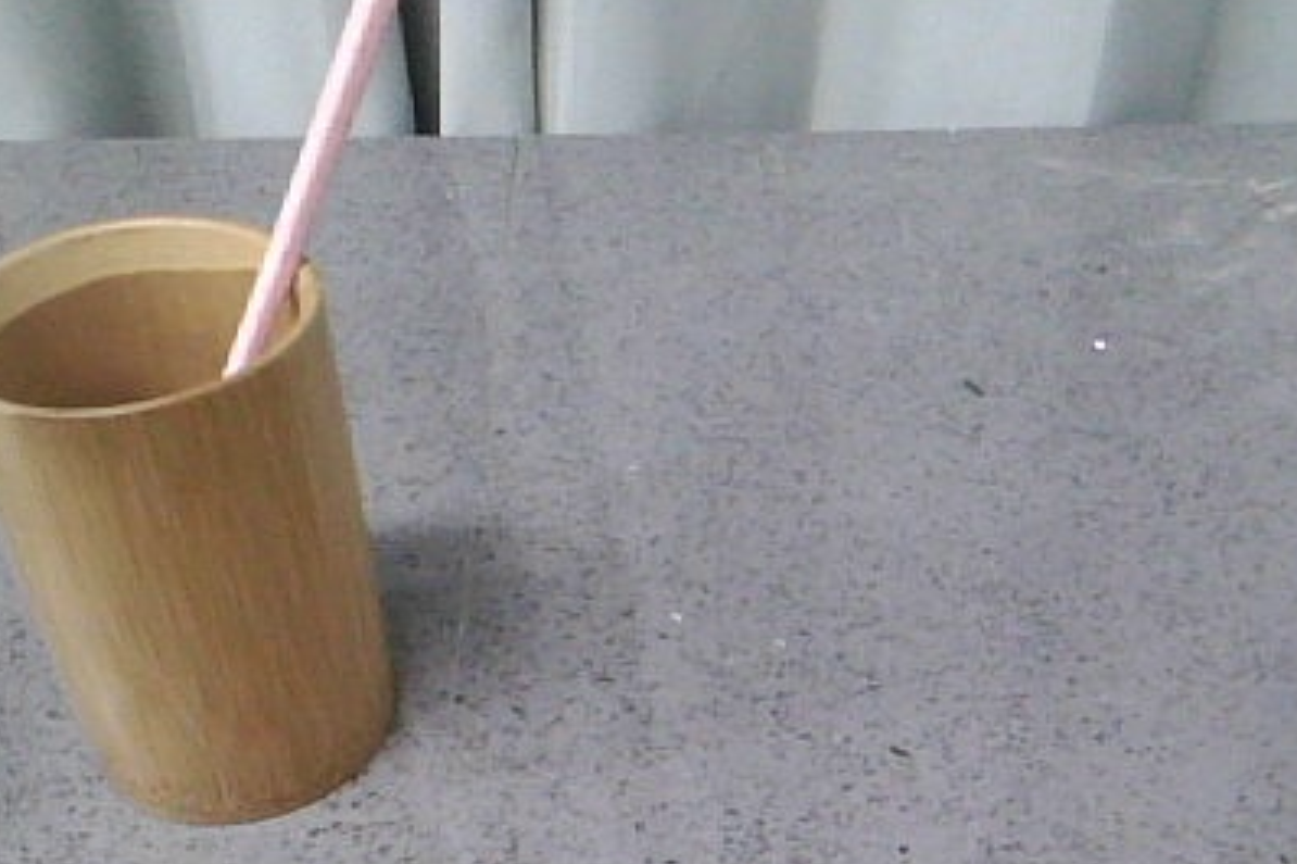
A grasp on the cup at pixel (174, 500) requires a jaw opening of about 3.1 inches.
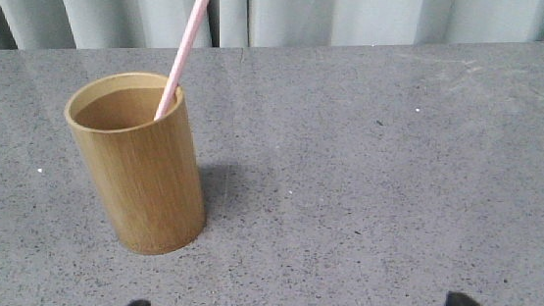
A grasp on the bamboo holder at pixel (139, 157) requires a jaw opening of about 3.1 inches.
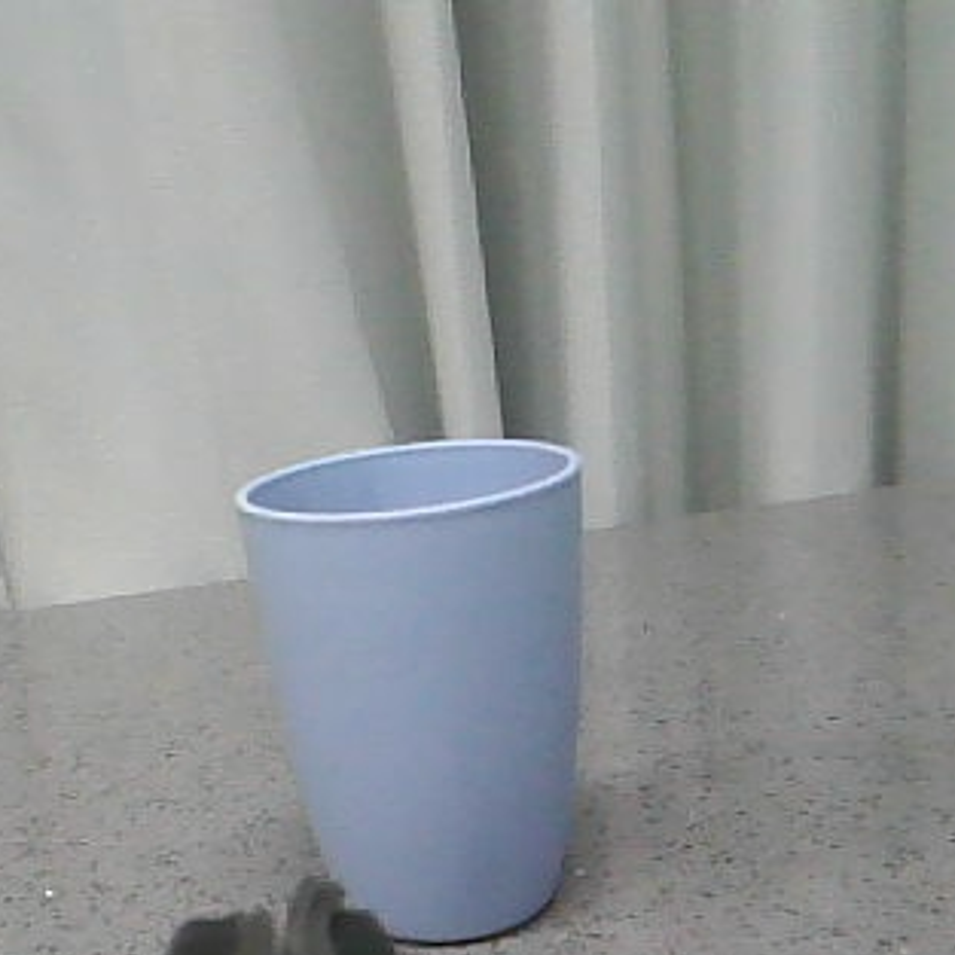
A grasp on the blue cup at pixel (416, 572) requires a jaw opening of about 2.6 inches.
